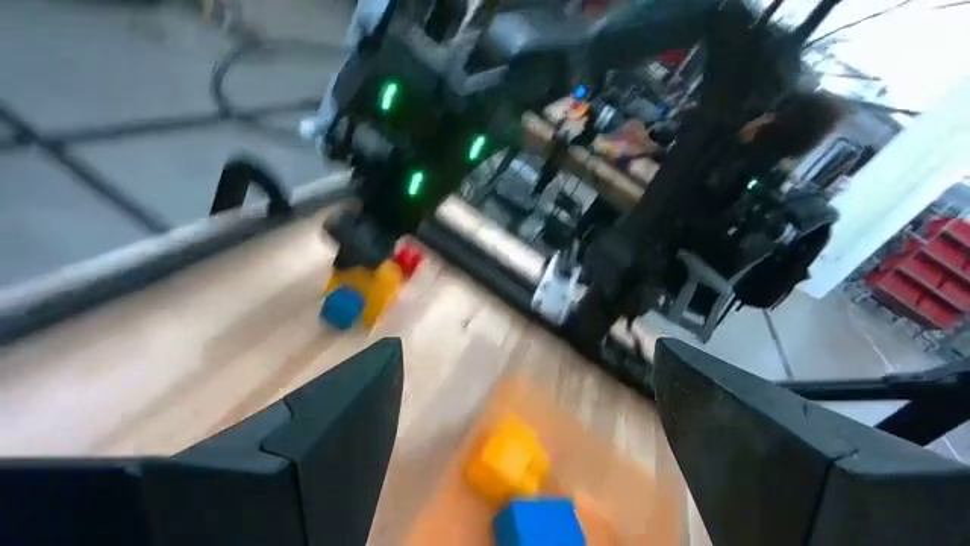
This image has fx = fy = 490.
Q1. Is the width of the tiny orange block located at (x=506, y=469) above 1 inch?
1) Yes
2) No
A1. 1

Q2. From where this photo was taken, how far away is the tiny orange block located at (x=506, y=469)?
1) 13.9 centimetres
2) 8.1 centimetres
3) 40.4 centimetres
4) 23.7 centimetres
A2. 3

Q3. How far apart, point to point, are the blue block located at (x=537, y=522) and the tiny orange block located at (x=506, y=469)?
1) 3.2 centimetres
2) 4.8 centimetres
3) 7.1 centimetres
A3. 2

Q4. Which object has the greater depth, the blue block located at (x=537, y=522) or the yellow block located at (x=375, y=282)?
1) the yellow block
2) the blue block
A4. 1

